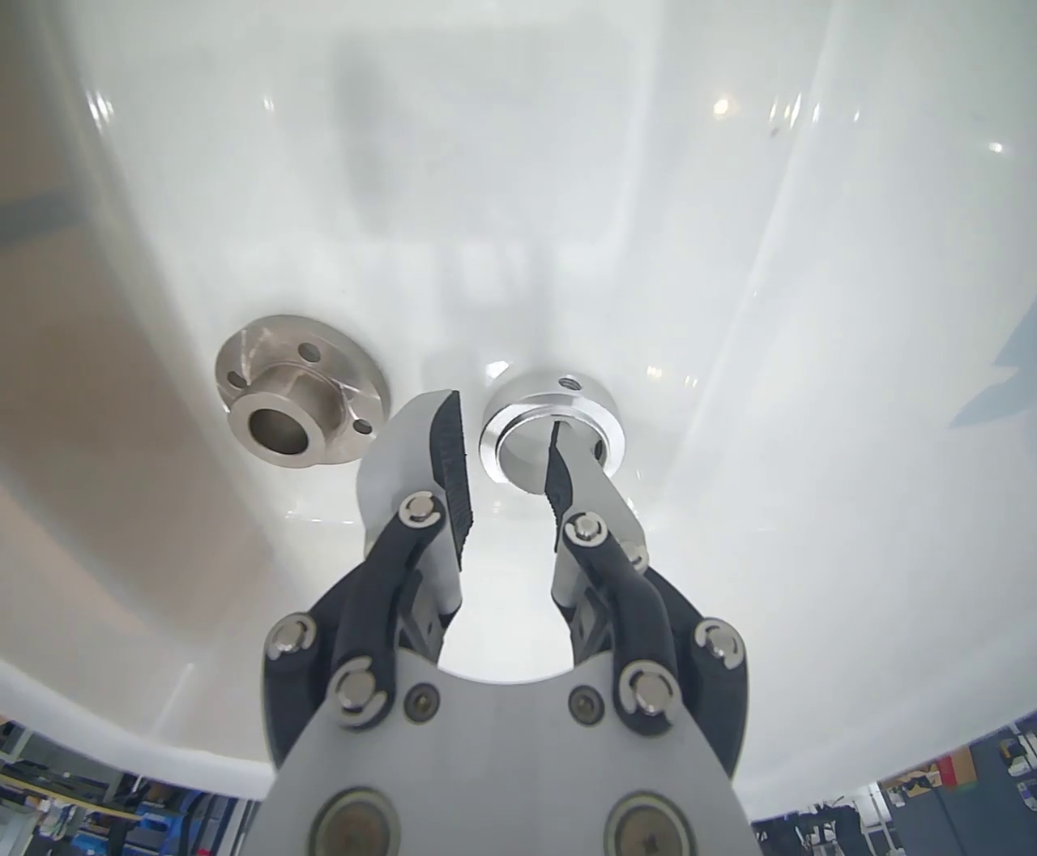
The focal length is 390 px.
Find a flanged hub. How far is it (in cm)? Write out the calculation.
Location: (300, 400)
Endpoints: (293, 316), (313, 465)
Size in the image = sqrt((313 - 293)^2 + (465 - 316)^2) = 150 px
Actual size ≈ 4.6 cm
Depth = focal length * actual size / size in the image = 390 * 4.6 / 150 = 12.0 cm
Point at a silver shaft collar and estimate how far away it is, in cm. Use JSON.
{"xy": [551, 385], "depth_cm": 12.1}
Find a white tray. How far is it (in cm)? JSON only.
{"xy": [729, 243], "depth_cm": 10.1}
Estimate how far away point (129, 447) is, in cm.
11.0
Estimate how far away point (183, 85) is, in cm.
8.1
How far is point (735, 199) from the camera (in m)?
0.09
